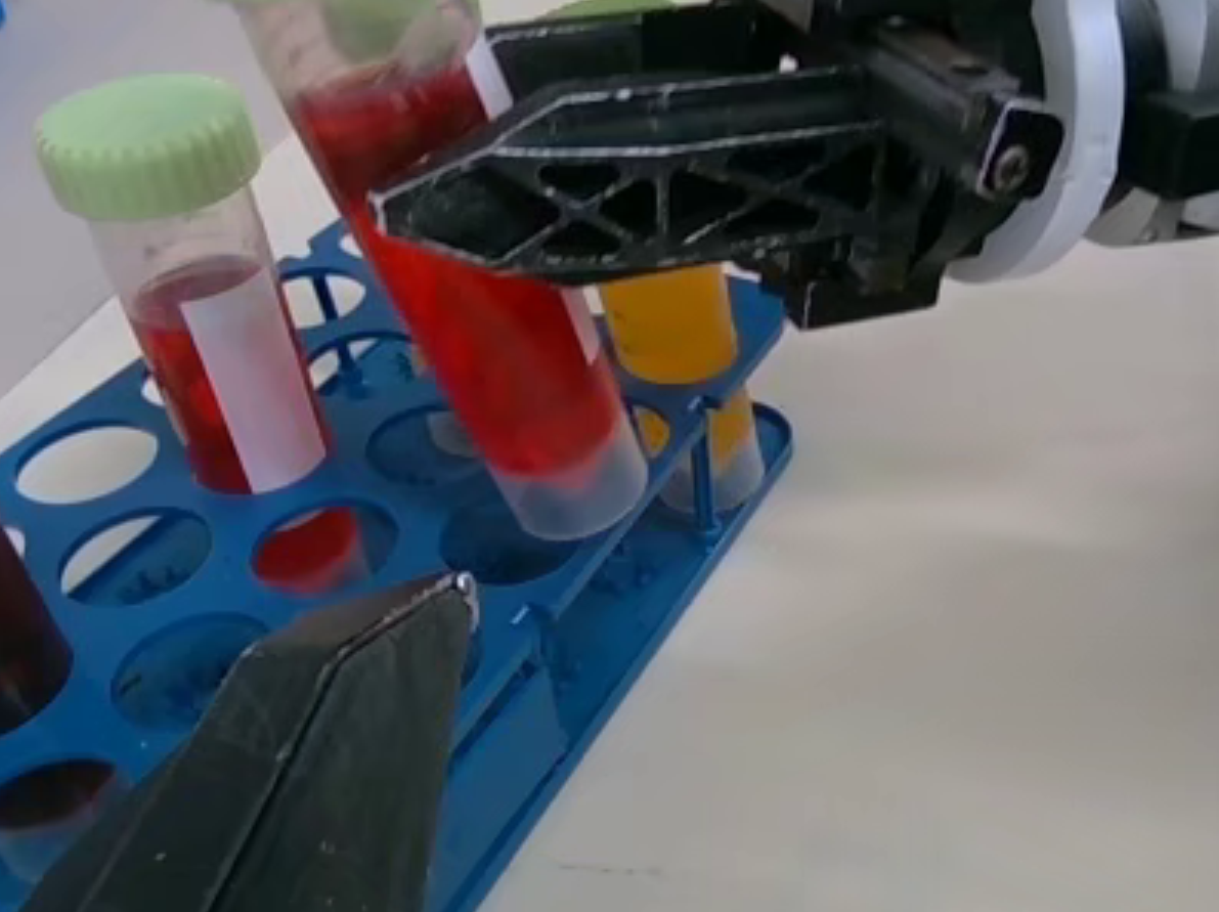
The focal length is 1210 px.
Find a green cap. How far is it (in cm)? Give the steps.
Pixel: (142, 148)
Opposite edges: (43, 173), (251, 121)
Apparent size = sqrt((251 - 43)^2 + (173 - 121)^2) = 214 px
True size: about 3.4 cm
Distance = focal length * true size / apparent size = 1210 * 3.4 / 214 = 19.2 cm
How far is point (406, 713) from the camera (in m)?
0.085
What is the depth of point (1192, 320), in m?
0.358
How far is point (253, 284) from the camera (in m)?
0.218
